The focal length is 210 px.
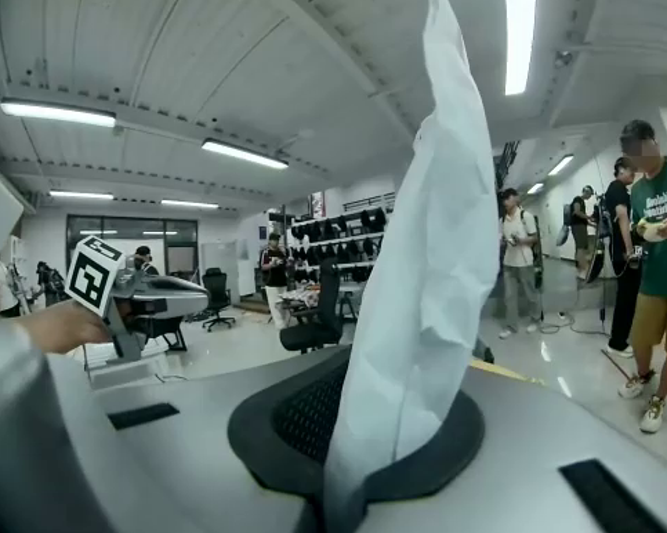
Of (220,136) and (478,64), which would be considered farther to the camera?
(220,136)

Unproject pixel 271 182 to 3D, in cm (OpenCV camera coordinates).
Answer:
(-134.5, -171.6, 415.4)

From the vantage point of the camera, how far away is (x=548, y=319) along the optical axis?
1.81m

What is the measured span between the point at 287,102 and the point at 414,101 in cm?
143.7

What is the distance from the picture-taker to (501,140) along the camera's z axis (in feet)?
6.58

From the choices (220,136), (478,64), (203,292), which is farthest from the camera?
(220,136)

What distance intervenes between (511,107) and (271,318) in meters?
5.19

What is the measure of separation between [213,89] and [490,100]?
10.030 ft

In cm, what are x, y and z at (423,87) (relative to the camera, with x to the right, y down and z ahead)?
(87.4, -185.5, 155.9)

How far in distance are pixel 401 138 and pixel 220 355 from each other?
3.98 meters

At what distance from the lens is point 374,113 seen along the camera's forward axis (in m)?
2.09

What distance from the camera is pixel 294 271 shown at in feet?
13.13

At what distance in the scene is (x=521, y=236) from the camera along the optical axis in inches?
65.68

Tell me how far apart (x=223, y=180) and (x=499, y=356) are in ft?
16.53

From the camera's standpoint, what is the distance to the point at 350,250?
3225 mm

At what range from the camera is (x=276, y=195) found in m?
4.72

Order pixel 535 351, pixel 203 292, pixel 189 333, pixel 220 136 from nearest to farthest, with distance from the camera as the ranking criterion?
pixel 203 292 < pixel 535 351 < pixel 220 136 < pixel 189 333

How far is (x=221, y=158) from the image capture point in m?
2.87

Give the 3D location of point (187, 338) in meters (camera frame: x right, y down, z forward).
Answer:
(-2.458, 1.240, 3.191)

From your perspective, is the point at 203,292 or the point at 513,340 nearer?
the point at 203,292

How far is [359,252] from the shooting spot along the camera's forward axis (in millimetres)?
3167

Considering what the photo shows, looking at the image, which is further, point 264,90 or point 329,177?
point 329,177

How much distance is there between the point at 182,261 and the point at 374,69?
19.220ft
